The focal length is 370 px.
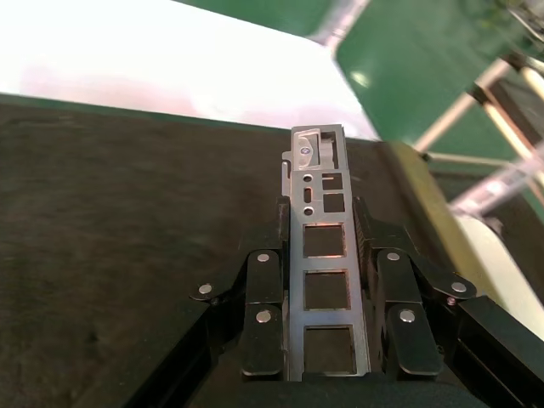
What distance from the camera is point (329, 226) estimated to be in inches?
6.03

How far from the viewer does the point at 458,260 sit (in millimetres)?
349

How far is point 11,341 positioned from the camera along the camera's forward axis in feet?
0.625

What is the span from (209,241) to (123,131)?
0.108 metres

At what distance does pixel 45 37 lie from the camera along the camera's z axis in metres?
0.444

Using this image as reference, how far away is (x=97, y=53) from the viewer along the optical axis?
18.85 inches

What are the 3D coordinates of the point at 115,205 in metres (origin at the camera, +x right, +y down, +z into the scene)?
(-0.103, 0.001, 0.252)

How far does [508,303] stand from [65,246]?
0.464 meters

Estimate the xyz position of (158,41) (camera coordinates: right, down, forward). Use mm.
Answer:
(-162, -234, 545)

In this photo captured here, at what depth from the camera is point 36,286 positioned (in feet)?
0.682

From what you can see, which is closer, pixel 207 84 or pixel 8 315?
pixel 8 315

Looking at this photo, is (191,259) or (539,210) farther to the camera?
(539,210)

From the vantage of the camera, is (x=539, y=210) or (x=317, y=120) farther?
(x=539, y=210)

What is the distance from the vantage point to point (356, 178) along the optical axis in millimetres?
371

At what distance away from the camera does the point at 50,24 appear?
0.456 m

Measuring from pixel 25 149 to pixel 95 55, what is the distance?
0.278 meters

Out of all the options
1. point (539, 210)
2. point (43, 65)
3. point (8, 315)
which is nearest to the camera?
point (8, 315)

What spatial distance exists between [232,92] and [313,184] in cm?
43.9

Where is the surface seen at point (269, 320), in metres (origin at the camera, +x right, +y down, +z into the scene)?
(-0.001, 0.031, 0.097)

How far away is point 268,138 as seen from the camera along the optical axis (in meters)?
0.350

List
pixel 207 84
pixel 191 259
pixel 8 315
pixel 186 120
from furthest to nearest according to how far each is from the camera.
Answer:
pixel 207 84 > pixel 186 120 > pixel 191 259 > pixel 8 315

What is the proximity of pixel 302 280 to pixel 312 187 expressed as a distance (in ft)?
0.151

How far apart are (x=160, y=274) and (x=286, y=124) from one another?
1.283 ft
